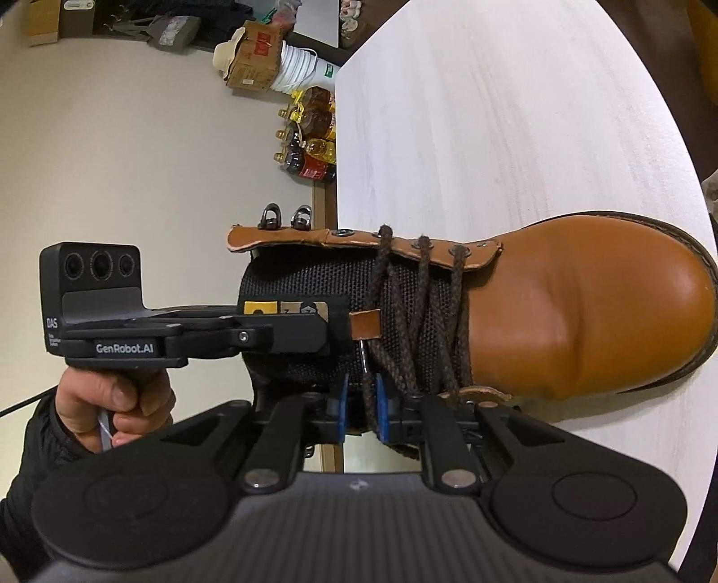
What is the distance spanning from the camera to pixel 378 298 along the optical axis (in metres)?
0.17

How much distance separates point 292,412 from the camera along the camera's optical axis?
81mm

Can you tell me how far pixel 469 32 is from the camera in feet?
0.69

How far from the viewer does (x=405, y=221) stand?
292mm

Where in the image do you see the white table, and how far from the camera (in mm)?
[494, 111], 204 mm

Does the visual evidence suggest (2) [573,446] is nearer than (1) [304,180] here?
Yes

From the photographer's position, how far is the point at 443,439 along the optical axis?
0.07 m

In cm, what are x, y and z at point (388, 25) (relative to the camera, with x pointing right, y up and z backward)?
(3.5, 35.6, -30.8)

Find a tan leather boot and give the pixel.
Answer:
(583, 305)

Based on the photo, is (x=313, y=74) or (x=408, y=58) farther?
(x=313, y=74)

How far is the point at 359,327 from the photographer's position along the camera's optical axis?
0.17 metres

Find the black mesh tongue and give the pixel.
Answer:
(305, 287)

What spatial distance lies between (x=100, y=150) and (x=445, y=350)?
181.0 centimetres

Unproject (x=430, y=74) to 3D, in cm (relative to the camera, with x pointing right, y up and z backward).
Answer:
(6.6, 22.3, -25.6)

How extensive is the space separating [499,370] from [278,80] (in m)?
1.94

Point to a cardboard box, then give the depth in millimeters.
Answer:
(253, 57), 1308 millimeters

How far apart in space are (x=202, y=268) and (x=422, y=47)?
55.04 inches

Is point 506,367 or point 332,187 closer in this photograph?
point 506,367

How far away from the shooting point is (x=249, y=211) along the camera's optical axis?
1565 millimetres

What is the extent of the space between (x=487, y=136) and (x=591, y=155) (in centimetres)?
8.6

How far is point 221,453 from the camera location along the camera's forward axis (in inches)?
2.41
